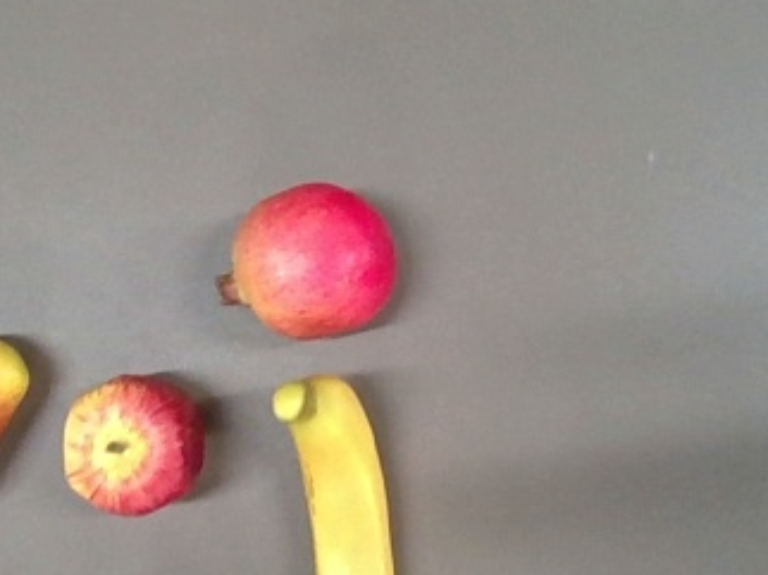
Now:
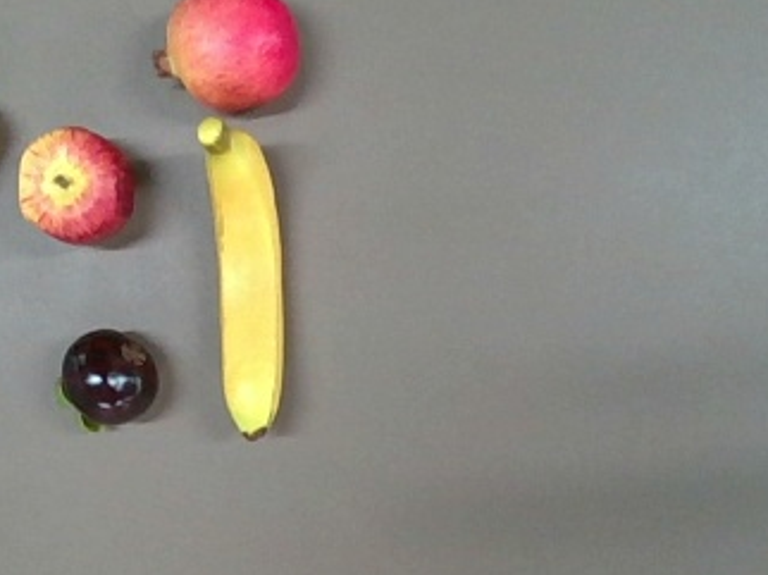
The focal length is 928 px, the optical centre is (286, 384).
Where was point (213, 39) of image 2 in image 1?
[291, 268]
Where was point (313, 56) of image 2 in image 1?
[411, 258]
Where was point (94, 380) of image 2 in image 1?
out of view
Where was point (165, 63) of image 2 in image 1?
[233, 290]
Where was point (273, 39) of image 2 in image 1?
[364, 261]
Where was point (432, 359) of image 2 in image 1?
out of view
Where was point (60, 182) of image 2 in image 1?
[114, 449]
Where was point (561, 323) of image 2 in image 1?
[750, 568]
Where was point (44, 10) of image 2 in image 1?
[85, 226]
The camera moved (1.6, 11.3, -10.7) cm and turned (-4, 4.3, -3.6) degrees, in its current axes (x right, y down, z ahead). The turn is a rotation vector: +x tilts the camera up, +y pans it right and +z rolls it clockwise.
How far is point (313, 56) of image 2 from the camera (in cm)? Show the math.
In image 1: (411, 258)
Lens distortion: small
Without the rotation = (411, 258) rotated by (4, -4.3, 3.6) degrees = (351, 199)
Disparity in y = 199 - 56 = 143 px
Pixels from centre = 199 - 384 = -185 px
Depth = (focal length * move down - pixels from centre * move ahead) / disparity = (928 * 11.3 - (-185) * (-10.7)) / 143 = (10486.4 - 1979.5) / 143 = 8506.9 / 143 = 59.5 cm
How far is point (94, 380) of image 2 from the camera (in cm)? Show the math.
In image 1: out of view, so can't triangulate
Depth by eye ~ 56.3 cm
